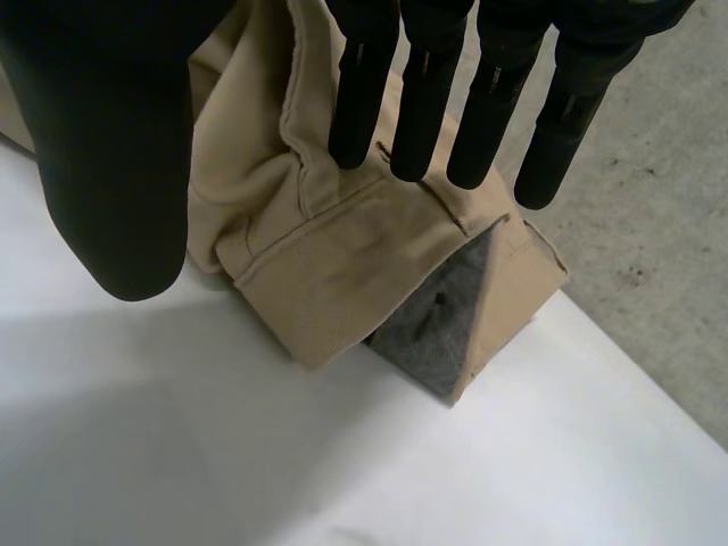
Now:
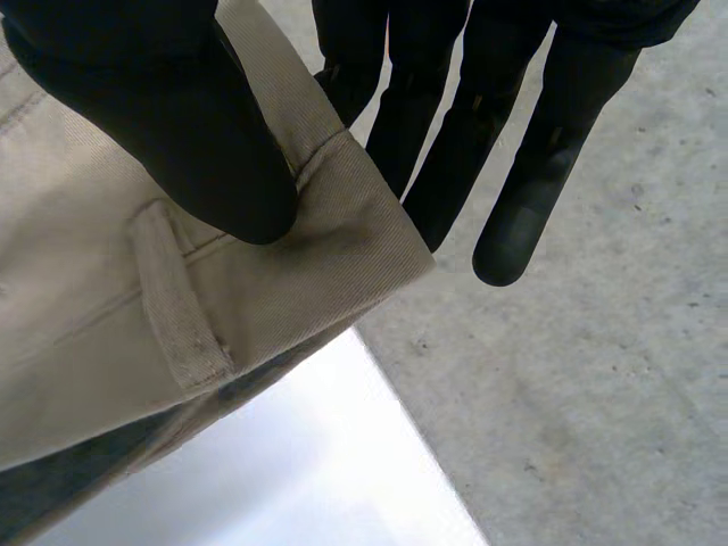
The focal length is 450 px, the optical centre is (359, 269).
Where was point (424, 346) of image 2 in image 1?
[640, 273]
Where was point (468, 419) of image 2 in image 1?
[720, 350]
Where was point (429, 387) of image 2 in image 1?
[654, 321]
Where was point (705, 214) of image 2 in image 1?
out of view
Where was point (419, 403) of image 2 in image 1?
[643, 343]
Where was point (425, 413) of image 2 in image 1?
[655, 353]
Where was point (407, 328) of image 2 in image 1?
[612, 256]
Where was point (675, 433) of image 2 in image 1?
out of view
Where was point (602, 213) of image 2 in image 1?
out of view
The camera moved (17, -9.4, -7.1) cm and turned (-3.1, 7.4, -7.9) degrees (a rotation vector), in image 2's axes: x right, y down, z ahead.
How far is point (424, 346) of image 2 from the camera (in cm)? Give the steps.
Same point in image 1: (640, 273)
Lens distortion: small
With the camera's turn undone = (640, 273) rotated by (3.1, -7.4, 7.9) degrees = (563, 281)
Shift in x = 563 − 424 = 139 px
Pixels from centre = 563 − 359 = 204 px
Depth = (focal length × move right − pixels from centre × move ahead) / shift = (450 × 17 − 204 × (-7.1)) / 139 = (7650 − (-1448.4)) / 139 = 9098.4 / 139 = 65.5 cm
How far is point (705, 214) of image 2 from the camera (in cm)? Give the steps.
Same point in image 1: out of view, so can't triangulate
Depth by eye ≈ 47.9 cm
